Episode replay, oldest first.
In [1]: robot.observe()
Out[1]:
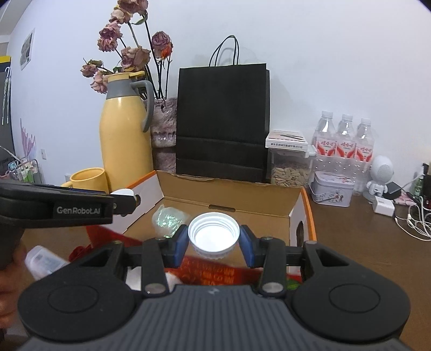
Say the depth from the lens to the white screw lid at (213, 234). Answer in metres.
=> 0.134
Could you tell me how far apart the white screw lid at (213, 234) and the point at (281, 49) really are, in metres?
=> 0.574
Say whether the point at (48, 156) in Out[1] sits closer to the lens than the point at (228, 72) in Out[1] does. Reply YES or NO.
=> NO.
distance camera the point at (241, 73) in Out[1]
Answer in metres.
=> 0.445
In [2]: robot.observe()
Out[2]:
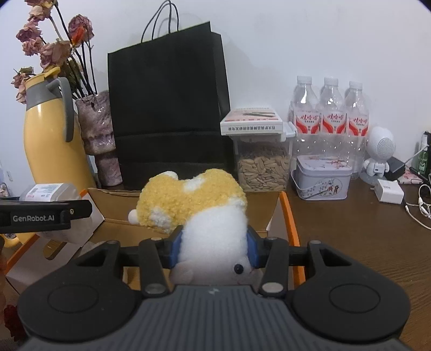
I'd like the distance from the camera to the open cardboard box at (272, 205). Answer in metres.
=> 0.262
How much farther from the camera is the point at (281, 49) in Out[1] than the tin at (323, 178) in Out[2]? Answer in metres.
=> 0.150
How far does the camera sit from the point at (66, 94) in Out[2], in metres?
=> 0.261
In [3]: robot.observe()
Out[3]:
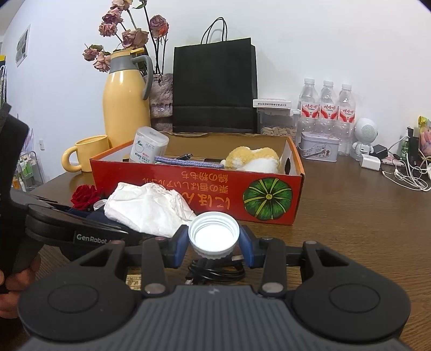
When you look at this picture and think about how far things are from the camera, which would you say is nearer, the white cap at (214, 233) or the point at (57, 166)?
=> white cap at (214, 233)
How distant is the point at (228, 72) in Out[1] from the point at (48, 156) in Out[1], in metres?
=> 1.455
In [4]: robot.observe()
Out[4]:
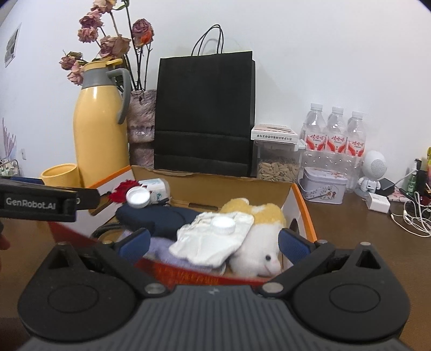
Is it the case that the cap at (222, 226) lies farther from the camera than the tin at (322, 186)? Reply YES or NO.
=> NO.
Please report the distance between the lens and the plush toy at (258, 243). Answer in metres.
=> 0.224
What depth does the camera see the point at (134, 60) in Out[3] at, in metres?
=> 0.451
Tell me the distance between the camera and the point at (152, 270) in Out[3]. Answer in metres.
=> 0.065
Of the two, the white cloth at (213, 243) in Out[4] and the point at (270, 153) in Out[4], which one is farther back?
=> point at (270, 153) in Out[4]
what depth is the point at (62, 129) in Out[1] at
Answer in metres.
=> 0.948
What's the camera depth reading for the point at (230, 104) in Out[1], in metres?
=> 0.482
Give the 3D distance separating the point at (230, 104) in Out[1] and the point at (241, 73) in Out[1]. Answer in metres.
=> 0.085
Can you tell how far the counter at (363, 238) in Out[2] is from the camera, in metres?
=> 0.237
